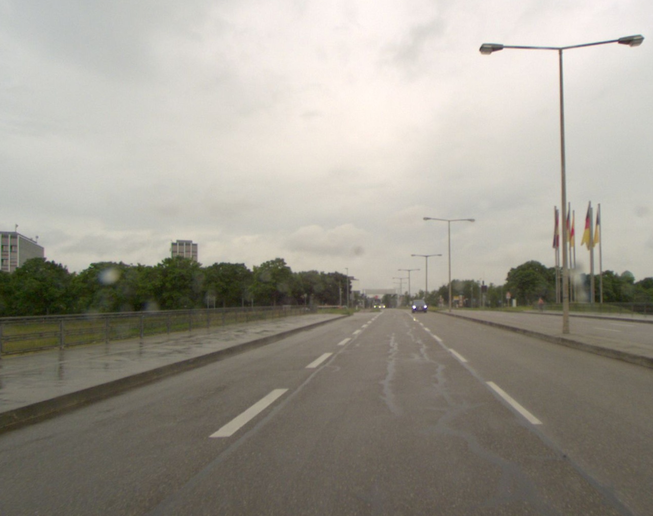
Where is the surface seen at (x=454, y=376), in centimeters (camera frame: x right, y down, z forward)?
(281, 255, 955)

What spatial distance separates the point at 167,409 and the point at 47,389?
288 centimetres

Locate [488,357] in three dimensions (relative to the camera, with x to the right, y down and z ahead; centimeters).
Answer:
(464, 279, 1245)

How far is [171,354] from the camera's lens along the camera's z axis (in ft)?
48.2

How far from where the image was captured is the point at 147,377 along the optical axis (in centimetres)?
1058

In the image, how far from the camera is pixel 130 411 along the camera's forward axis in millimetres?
8169

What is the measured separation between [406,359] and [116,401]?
7006 millimetres

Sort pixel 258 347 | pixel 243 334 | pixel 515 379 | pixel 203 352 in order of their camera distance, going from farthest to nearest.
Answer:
pixel 243 334
pixel 258 347
pixel 203 352
pixel 515 379

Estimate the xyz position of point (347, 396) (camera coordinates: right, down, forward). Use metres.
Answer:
(0.41, 2.46, 8.15)

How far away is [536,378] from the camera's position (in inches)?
344

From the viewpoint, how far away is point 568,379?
8.52 m

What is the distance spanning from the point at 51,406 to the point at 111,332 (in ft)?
32.4

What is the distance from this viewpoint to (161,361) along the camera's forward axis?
43.2 ft

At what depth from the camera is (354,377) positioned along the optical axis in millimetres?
10109

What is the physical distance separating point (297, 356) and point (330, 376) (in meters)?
4.45

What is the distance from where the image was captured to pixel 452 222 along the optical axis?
5019 centimetres

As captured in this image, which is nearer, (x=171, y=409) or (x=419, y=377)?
(x=171, y=409)

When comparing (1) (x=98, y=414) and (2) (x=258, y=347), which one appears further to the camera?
(2) (x=258, y=347)

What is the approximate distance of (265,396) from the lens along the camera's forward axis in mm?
8674

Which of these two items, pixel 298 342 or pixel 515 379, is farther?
pixel 298 342

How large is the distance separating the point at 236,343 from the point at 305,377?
768 centimetres

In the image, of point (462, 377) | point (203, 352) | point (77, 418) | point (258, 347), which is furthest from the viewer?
point (258, 347)

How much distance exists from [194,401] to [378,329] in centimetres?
1887
